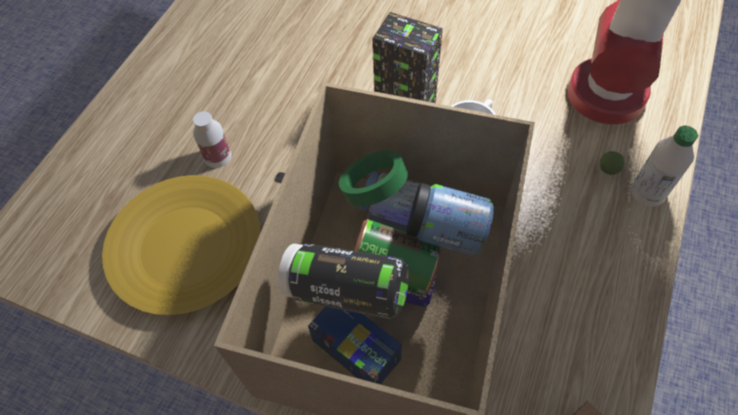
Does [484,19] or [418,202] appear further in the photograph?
[484,19]

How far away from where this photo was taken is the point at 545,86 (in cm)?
114.8

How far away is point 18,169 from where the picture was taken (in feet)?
6.796

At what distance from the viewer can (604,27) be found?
1015mm

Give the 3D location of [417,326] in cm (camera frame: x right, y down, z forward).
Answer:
(7.1, 17.6, 91.1)

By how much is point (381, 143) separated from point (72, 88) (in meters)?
1.743

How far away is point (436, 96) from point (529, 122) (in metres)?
0.340

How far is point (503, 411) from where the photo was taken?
0.847 m

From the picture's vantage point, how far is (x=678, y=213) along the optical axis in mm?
1000

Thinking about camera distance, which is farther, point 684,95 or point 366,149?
point 684,95

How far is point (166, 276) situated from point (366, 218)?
328 mm

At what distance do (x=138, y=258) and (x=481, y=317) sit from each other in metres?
0.545

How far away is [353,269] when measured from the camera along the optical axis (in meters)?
0.726

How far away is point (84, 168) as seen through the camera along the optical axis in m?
1.082

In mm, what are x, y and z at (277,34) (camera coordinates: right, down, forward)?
(-185, -348, 1240)

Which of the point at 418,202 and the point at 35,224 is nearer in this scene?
the point at 418,202

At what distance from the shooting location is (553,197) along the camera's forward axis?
1.023 m
